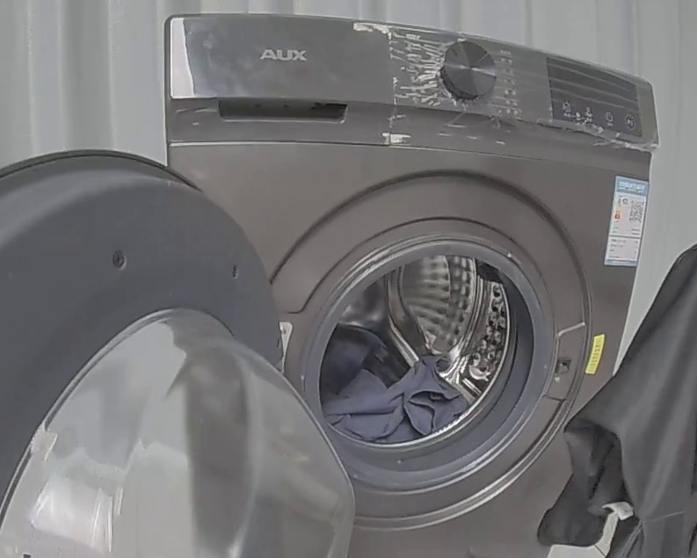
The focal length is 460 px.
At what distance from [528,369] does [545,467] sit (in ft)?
0.566

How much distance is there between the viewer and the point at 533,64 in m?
0.488

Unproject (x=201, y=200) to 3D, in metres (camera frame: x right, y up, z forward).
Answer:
(-0.086, 0.048, 0.260)

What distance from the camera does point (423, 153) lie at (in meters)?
0.469

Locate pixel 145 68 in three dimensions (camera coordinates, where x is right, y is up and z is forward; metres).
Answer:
(-0.394, 0.443, 0.835)

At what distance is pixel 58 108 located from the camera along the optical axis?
2.608 feet

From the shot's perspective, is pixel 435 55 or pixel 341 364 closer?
pixel 435 55

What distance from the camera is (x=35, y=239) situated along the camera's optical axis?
13.8cm

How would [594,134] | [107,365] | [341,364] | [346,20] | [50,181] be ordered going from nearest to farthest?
[50,181], [107,365], [346,20], [594,134], [341,364]

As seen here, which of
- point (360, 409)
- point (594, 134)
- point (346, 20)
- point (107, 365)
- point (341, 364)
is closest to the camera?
point (107, 365)

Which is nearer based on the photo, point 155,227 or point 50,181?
point 50,181

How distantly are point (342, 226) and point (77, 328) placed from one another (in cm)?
33.7

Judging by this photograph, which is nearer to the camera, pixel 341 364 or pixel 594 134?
pixel 594 134

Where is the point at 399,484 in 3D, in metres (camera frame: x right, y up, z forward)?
(0.074, -0.264, 0.565)

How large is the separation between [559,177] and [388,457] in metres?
0.422

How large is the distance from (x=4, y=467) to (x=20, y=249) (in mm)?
80

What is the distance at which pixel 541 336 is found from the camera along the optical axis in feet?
1.885

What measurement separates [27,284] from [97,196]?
5.2 cm

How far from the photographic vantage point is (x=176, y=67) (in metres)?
0.379

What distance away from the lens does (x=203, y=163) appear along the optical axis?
16.29 inches

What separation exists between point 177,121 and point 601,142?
1.563 ft

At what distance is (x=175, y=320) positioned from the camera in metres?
0.237

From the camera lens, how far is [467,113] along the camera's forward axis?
1.539 feet
